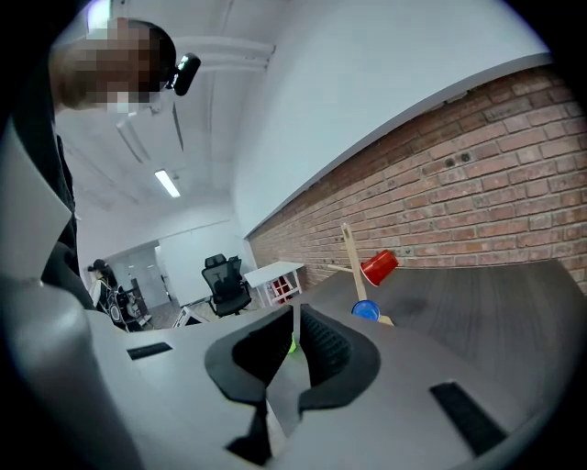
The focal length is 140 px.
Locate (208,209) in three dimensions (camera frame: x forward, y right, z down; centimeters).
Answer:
(382.6, -273.7, -87.1)

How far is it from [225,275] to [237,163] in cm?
216.5

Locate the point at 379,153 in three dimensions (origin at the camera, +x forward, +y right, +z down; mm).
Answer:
(596, 427, -438)

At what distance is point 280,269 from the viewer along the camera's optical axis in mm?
1670

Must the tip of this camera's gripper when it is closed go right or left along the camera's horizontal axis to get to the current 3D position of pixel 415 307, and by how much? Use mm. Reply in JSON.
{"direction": "right", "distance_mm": 411}

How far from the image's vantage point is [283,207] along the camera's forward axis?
5.351 ft

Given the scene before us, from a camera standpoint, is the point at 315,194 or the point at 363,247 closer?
the point at 363,247

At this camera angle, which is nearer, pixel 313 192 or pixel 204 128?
pixel 313 192

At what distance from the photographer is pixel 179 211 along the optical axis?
3.400m

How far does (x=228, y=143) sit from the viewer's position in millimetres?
2254

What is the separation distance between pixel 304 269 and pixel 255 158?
5.078 feet

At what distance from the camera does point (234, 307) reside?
1645mm

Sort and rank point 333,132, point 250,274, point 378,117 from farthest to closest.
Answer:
1. point 250,274
2. point 333,132
3. point 378,117

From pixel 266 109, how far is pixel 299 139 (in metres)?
0.701

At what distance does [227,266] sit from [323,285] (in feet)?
6.172

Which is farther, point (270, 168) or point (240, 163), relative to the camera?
point (240, 163)

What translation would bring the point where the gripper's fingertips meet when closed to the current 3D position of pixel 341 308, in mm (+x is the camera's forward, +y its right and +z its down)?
(431, 196, 248)

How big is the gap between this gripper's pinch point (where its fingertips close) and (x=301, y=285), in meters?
1.834

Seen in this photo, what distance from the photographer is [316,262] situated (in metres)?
1.370

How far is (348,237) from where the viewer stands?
1.098 ft

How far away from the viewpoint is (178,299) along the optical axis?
124.05 inches

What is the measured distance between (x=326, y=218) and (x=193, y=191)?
440.5 centimetres

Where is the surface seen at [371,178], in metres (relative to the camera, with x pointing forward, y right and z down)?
(0.686, 0.411, -0.331)

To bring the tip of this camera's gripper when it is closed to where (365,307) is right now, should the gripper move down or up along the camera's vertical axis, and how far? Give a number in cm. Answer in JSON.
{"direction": "down", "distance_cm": 12.8}

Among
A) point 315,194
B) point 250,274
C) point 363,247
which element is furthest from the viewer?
point 250,274

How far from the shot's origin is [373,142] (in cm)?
59.7

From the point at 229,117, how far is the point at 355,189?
2.321 metres
